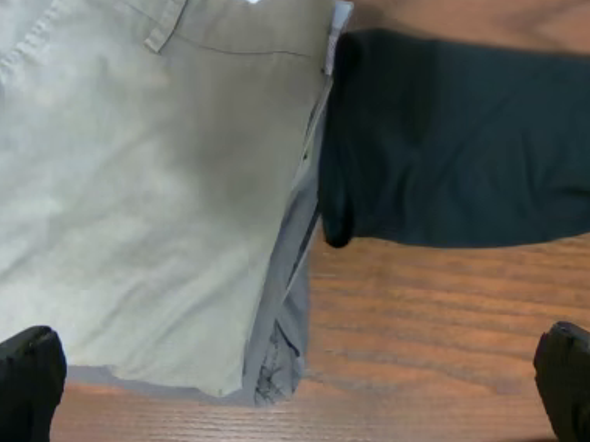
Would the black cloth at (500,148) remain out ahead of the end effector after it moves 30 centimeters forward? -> no
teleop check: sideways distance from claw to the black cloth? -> From here, 13.5 centimeters right.
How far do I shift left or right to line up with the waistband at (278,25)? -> It comes to 1.3 centimeters left.
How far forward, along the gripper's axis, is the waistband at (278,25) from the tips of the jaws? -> Approx. 21.9 centimeters.
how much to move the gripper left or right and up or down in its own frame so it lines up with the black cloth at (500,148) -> Shift 13.5 centimeters right and 6.3 centimeters down.
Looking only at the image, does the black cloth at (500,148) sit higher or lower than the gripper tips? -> In the image, the black cloth at (500,148) appears higher than the gripper tips.
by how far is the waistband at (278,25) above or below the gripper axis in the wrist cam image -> The waistband at (278,25) is 2.2 centimeters up.
